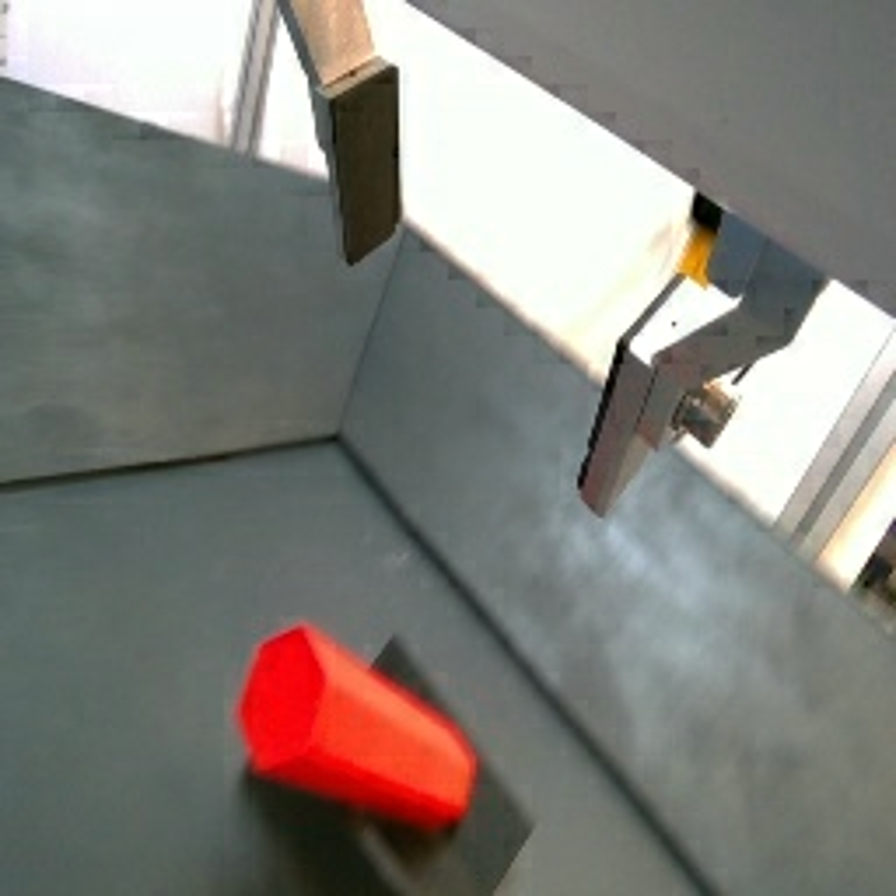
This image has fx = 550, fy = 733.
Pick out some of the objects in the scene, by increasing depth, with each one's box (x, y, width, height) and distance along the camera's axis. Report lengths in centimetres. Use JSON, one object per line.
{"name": "red hexagonal block", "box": [238, 626, 238, 204], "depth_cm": 19.6}
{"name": "dark gray block", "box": [360, 640, 172, 256], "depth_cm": 30.3}

